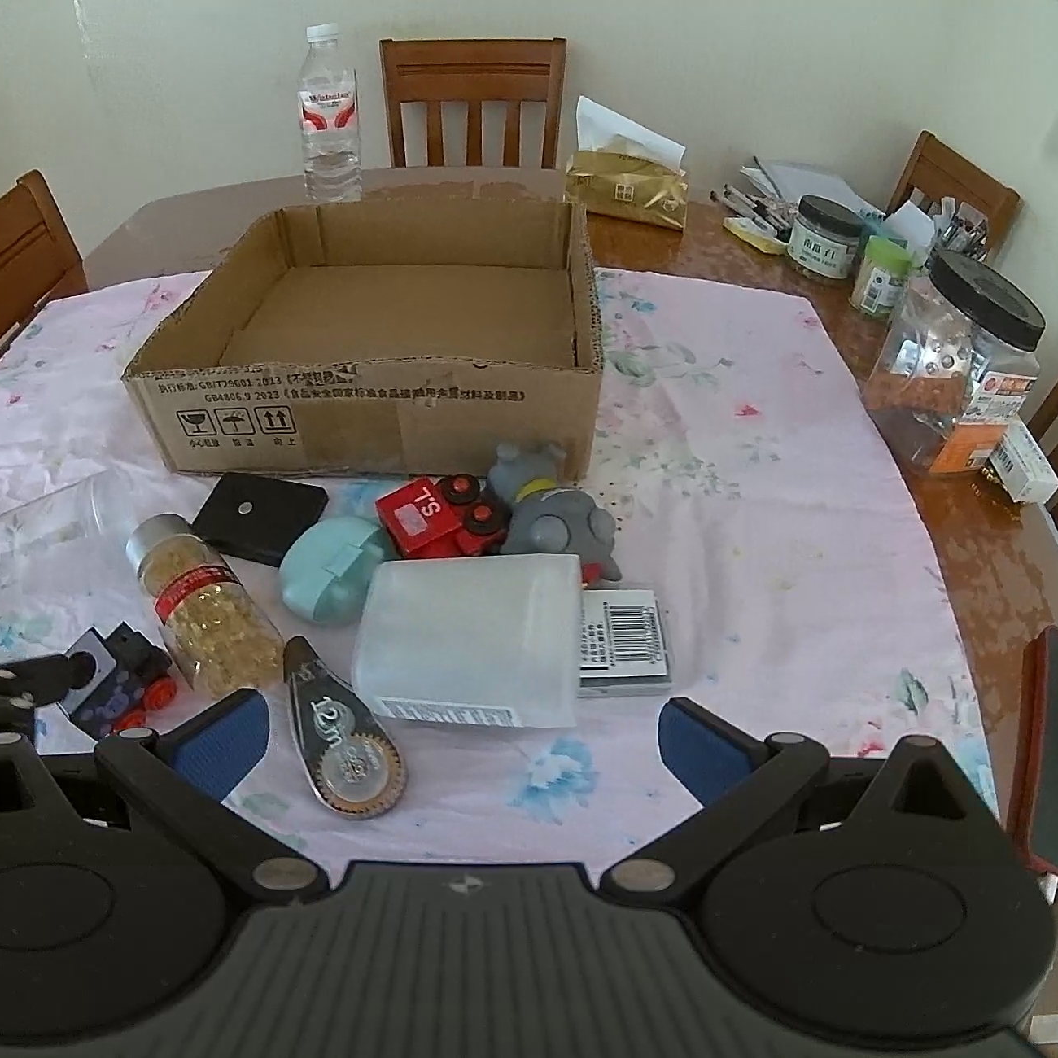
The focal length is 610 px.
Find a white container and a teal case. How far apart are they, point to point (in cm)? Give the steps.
White container: at (478, 644), depth: about 21.9 cm
Teal case: at (332, 583), depth: about 26.9 cm
Offset in the image plane: about 6.8 cm
Depth offset = 26.9 - 21.9 = 5.0 cm
Straight-line distance = sqrt(offset in the image plane^2 + depth offset^2) = sqrt(6.8^2 + 5.0^2) = 8.4 cm
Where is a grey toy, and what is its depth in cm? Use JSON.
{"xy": [556, 522], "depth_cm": 25.9}
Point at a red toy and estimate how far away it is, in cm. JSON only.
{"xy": [442, 518], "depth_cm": 28.0}
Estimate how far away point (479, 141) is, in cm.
109.5
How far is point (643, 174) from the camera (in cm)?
51.2
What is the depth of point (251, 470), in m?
0.334
